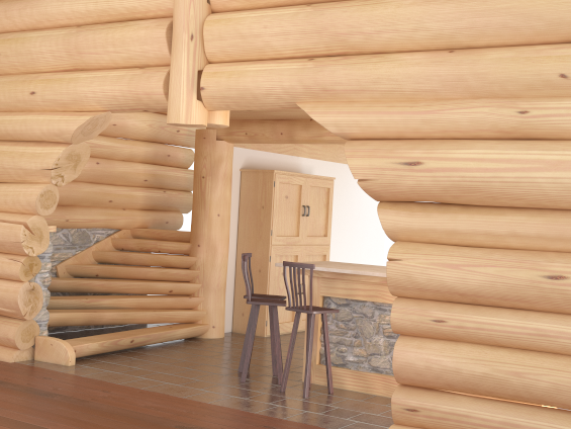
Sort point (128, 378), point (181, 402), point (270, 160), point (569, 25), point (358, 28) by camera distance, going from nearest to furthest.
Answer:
1. point (569, 25)
2. point (358, 28)
3. point (181, 402)
4. point (128, 378)
5. point (270, 160)

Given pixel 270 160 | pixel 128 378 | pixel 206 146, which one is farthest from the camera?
pixel 270 160

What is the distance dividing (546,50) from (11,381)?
5741 mm

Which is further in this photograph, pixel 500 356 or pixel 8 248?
pixel 8 248

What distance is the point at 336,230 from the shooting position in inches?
623

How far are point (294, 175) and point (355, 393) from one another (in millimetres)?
4810

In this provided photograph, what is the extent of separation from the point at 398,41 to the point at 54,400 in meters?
4.36

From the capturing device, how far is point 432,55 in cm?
730

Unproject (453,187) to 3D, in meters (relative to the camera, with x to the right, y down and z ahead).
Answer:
(1.30, -0.21, 7.07)

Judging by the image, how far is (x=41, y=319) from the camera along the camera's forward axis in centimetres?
1002

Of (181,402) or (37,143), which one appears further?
(37,143)

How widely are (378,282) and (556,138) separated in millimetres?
2887

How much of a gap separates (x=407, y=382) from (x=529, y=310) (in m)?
1.14

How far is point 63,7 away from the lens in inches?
373

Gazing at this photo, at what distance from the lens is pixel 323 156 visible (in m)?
15.3

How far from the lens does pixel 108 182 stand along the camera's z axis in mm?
12627

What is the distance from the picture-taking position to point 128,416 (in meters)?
7.58

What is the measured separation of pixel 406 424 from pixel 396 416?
0.33 ft

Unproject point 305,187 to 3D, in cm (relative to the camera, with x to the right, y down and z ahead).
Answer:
(30, -41, 1365)

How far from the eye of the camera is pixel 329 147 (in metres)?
15.5

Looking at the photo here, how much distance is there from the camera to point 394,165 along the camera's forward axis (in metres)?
7.30

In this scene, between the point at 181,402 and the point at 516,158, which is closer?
the point at 516,158

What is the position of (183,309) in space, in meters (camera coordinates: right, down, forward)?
(-1.42, 1.31, 12.38)
